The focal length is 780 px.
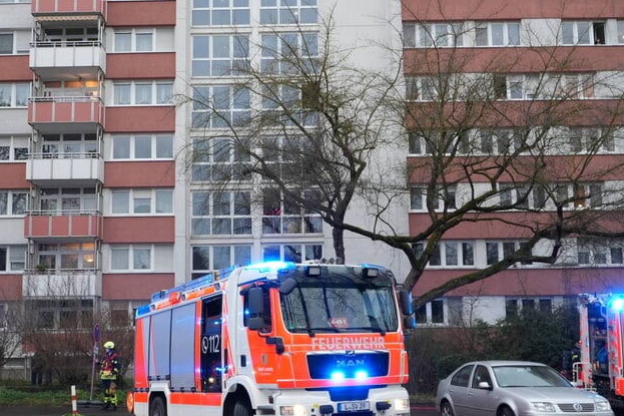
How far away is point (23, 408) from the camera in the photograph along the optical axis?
23518 mm

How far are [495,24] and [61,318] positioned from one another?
2428 cm

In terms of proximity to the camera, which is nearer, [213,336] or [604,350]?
[213,336]

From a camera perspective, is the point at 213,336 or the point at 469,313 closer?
the point at 213,336

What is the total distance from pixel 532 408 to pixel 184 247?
25.2 m

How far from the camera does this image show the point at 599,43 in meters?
38.7

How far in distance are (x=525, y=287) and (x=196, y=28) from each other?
19.9m

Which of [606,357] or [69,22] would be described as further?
[69,22]

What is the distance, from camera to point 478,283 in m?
36.3

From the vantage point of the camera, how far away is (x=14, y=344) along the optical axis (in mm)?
27428

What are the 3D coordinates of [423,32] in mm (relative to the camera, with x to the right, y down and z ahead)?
(3652, -5788, 26539)

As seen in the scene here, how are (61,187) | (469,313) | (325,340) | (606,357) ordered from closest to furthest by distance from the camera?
(325,340), (606,357), (469,313), (61,187)

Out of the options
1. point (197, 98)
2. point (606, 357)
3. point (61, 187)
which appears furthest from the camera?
point (61, 187)

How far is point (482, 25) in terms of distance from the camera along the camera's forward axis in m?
37.9

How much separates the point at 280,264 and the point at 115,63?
29.0 metres

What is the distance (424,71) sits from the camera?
75.8ft

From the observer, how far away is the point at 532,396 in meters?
13.3

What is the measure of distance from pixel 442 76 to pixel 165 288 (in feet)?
62.2

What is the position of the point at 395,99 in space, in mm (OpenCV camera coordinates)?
(2340, -3060, 22590)

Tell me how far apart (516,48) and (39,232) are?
22697 millimetres

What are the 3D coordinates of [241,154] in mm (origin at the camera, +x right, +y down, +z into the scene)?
(-2101, -1581, 23295)

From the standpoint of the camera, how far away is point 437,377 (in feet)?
88.5

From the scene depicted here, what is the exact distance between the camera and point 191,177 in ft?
115
